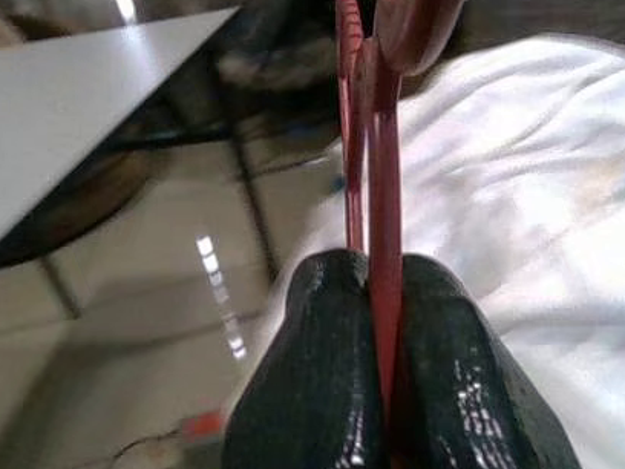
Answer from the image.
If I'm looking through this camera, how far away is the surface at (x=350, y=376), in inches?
2.5
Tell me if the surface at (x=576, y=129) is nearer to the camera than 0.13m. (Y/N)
N
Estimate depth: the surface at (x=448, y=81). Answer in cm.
35.1
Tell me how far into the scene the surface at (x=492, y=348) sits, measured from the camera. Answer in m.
0.067
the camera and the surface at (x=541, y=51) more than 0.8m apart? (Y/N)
N
